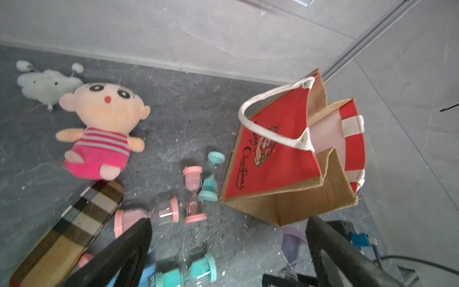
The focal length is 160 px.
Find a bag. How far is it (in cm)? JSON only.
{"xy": [286, 182], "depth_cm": 25.1}
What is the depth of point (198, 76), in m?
0.531
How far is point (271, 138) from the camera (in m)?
0.257
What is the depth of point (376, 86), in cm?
59.5
